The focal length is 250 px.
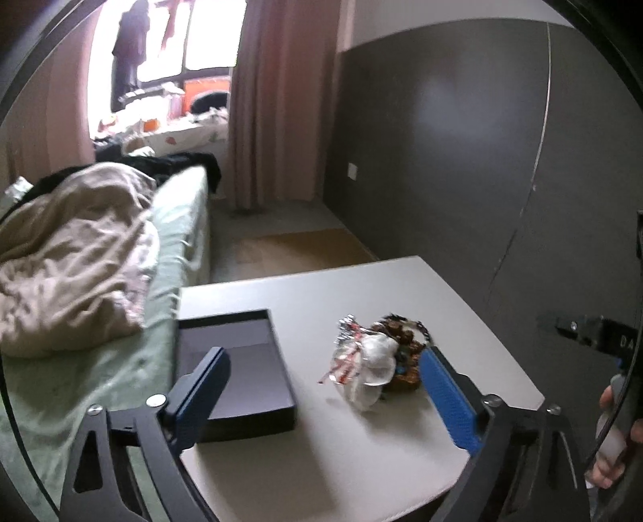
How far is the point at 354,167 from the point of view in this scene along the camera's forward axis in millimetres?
1284

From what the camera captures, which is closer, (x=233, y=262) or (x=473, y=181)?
(x=473, y=181)

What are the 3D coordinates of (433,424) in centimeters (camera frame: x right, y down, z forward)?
(11.5, 15.2, 20.8)

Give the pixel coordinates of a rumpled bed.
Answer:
[80, 257]

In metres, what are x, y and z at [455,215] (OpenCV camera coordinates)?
(0.443, -0.214, 0.728)

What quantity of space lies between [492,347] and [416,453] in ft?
0.657

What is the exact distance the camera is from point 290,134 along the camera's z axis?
136.4 centimetres

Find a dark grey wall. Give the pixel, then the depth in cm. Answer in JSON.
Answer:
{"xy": [442, 133], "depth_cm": 68.5}

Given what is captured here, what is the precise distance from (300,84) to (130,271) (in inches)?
57.75

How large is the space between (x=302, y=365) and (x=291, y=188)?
5.049ft

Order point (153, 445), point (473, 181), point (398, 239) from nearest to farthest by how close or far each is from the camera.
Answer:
point (153, 445) → point (473, 181) → point (398, 239)

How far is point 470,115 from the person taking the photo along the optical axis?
0.552 metres

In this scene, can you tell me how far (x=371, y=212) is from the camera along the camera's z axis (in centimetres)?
122.1

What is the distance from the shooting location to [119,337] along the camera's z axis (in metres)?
0.245

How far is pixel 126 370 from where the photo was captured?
0.215 metres

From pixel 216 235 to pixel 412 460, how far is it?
1415 mm

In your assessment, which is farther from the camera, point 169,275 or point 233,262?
point 233,262

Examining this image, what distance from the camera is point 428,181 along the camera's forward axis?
81.5cm

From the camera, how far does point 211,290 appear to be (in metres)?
0.340

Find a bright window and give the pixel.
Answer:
(168, 36)
